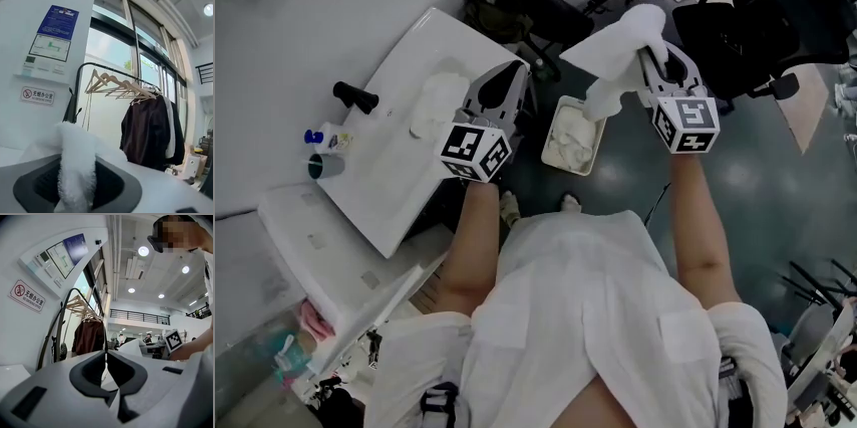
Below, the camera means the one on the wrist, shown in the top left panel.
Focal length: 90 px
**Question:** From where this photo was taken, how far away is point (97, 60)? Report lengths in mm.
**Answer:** The camera is 1211 millimeters from point (97, 60).

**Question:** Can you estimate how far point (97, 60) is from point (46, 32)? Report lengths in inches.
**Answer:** About 29.5 inches apart.

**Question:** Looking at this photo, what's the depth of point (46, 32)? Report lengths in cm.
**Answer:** Maybe 54.9 centimeters.

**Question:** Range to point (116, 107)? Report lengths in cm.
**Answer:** 117.0 centimeters, roughly.

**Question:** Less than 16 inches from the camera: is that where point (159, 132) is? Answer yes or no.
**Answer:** No.

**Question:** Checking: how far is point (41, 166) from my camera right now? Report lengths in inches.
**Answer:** Depth: 2.4 inches.

